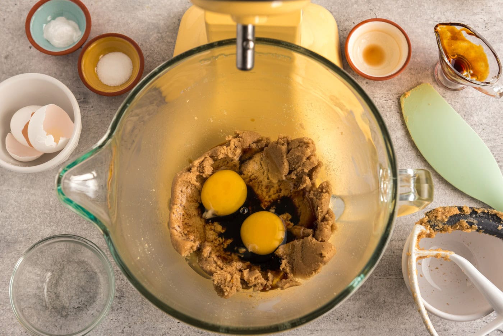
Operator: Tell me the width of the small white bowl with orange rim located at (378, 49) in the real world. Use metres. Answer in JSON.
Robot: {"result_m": 0.065}
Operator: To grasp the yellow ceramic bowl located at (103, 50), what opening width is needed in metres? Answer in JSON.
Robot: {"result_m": 0.063}
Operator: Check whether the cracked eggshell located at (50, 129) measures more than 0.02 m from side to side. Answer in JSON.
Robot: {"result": true}
